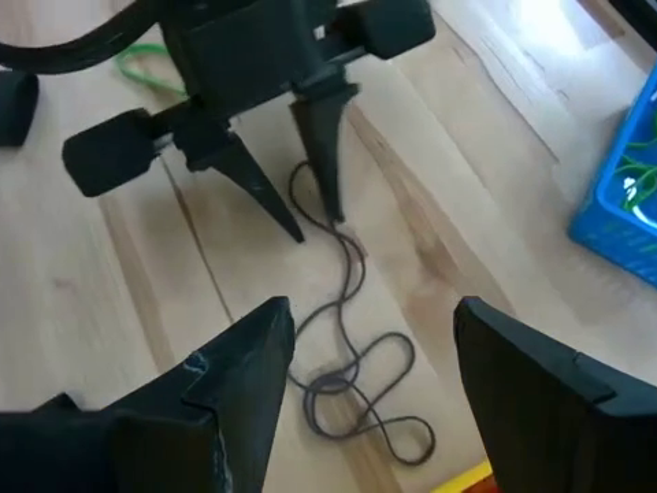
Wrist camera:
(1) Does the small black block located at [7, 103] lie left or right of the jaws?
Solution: left
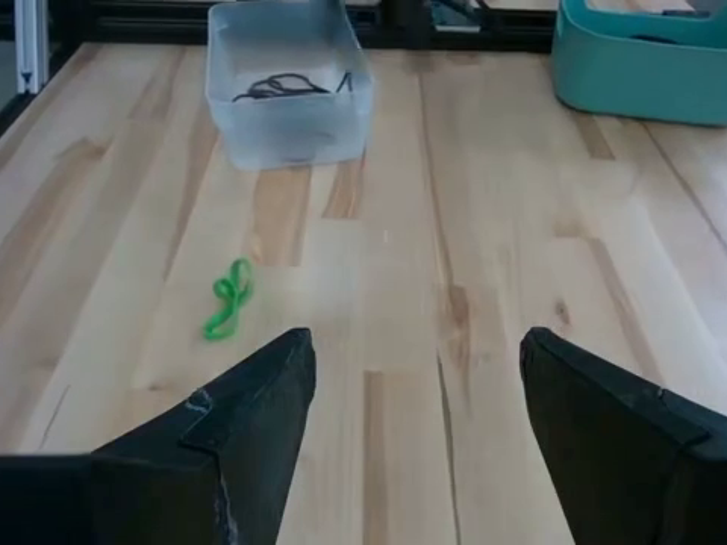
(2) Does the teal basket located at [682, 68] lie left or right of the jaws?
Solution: right
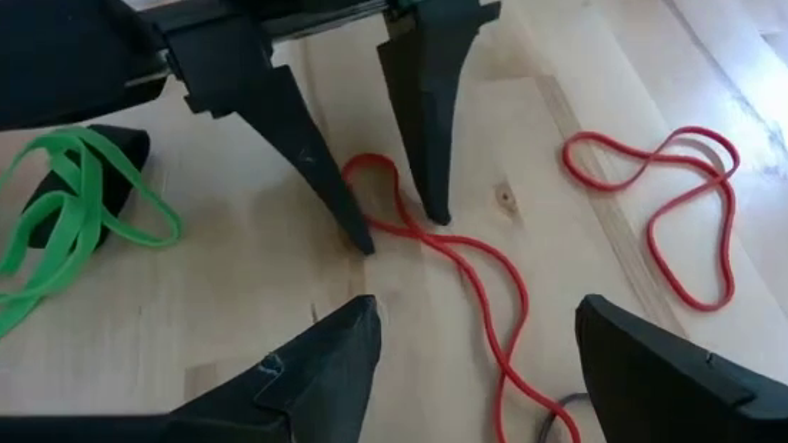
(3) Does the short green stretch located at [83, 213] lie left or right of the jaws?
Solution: left
